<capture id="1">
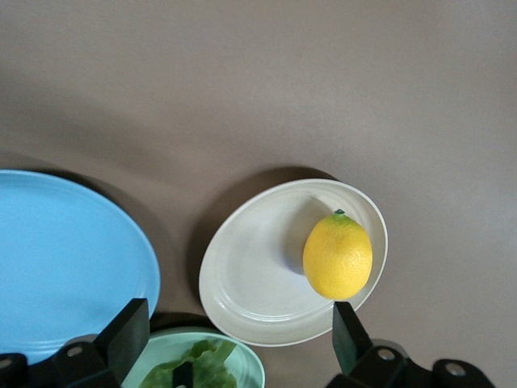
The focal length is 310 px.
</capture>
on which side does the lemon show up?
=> right
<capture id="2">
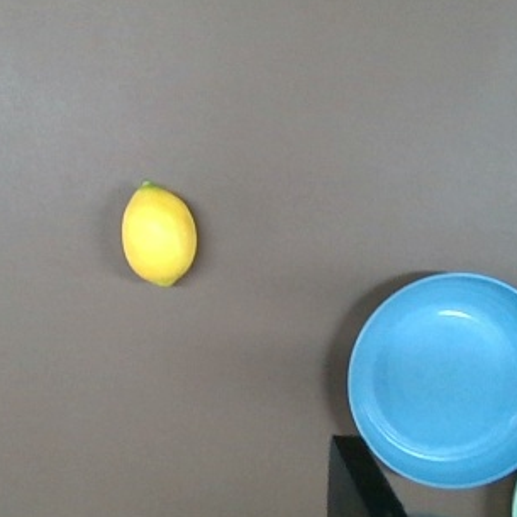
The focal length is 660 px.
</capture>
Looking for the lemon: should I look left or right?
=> left
